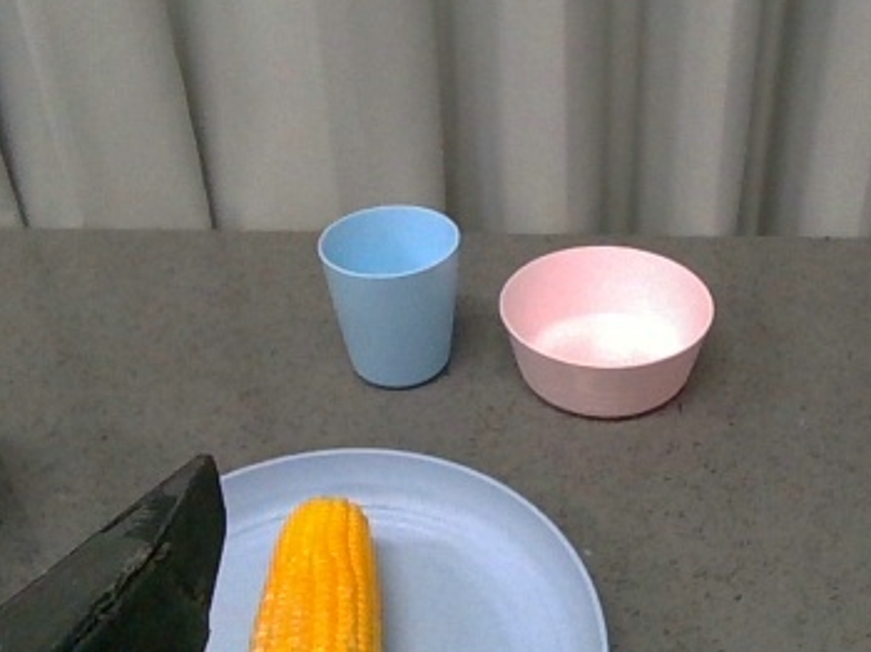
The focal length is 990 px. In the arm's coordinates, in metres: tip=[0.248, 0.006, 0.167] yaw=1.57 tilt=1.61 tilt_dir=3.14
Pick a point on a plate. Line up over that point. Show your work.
Plate: at (496, 650)
Spot straight below the gripper: below the image
Error right in the image ≈ -0.028 m
Error up in the image ≈ 0.204 m
Image right, in the arm's axes = (cos(yaw), sin(yaw)) = (cos(1.57), sin(1.57)) = (0.001, 1.000)
Image up, in the arm's axes = (-sin(yaw), cos(yaw)) = (-1.000, 0.001)
Move = error right × image right + error up × image up = -0.028 × (0.001, 1.000) + 0.204 × (-1.000, 0.001) = (-0.204, -0.028) m
New position = tip + move = (0.248, 0.006) + (-0.204, -0.028) = (0.044, -0.022) m
Distance to move = √((-0.204)² + (-0.028)²) = 0.206 m
Already lined up (within 0.02 m)? 0.206 ≥ 0.02, so no
